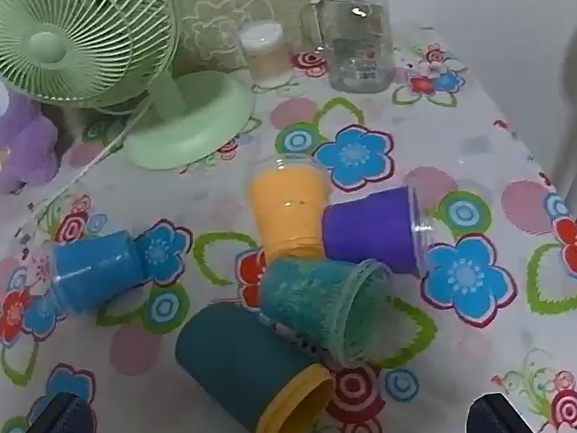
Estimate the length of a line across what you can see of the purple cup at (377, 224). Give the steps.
True span: about 8.3 cm
Opposite edges: (323, 215), (429, 234)
Span in pixels = sqrt((429 - 323)^2 + (234 - 215)^2) = 108 px
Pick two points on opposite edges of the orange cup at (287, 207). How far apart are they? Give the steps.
True span: about 6.1 cm
Opposite edges: (253, 211), (327, 204)
Span in pixels = sqrt((327 - 253)^2 + (211 - 204)^2) = 74 px
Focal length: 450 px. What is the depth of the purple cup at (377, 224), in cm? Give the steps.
Distance = focal length * true span / span in pixels = 450 * 8.3 / 108 = 34.6 cm
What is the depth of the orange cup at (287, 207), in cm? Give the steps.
Distance = focal length * true span / span in pixels = 450 * 6.1 / 74 = 37.1 cm
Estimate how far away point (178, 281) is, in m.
0.41
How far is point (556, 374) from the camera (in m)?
0.28
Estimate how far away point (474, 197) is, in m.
0.38
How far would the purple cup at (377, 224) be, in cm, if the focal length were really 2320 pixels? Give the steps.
Distance = focal length * true span / span in pixels = 2320 * 8.3 / 108 = 178.3 cm
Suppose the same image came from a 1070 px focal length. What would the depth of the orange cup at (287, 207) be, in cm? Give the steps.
Distance = focal length * true span / span in pixels = 1070 * 6.1 / 74 = 88.2 cm
